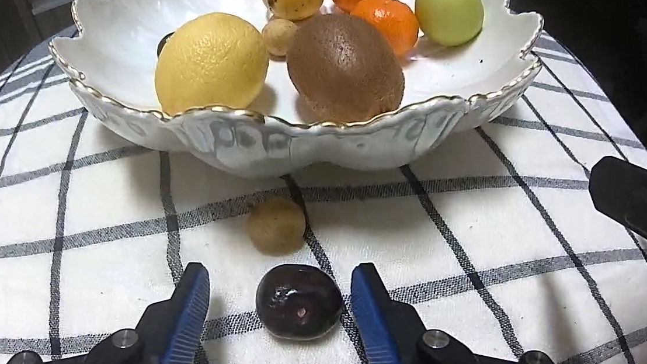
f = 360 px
**Edge to edge, how wide is the small tan fruit at (276, 225)?**
~0.023 m.

**Which is closer: the white scalloped bowl at (225, 145), the small tan fruit at (276, 225)?**
The white scalloped bowl.

**Between the dark plum at (298, 304) and the lemon at (211, 63), which is further from where the shot was taken?**
The lemon.

**Do you think the kiwi at (345, 69) or the green fruit at (448, 10) is closer to the camera?**
The kiwi.

**How wide does the dark plum at (298, 304) measure?**
~0.029 m.

